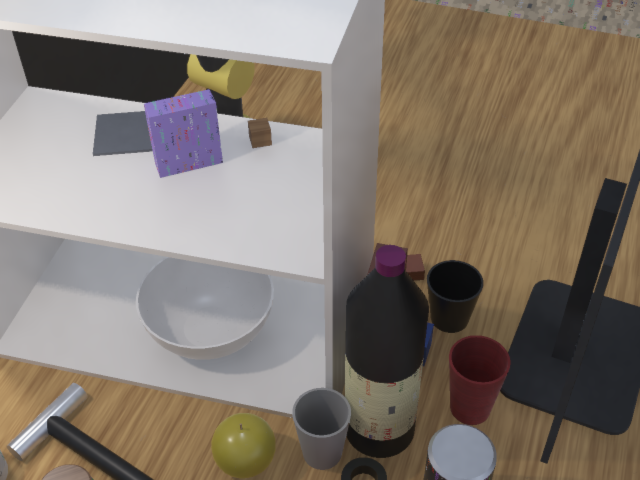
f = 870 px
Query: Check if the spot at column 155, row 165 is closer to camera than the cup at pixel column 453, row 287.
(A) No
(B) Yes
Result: (B)
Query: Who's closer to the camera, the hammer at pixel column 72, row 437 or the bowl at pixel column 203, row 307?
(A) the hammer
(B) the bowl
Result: (A)
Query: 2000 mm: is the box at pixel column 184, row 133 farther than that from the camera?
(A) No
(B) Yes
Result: (A)
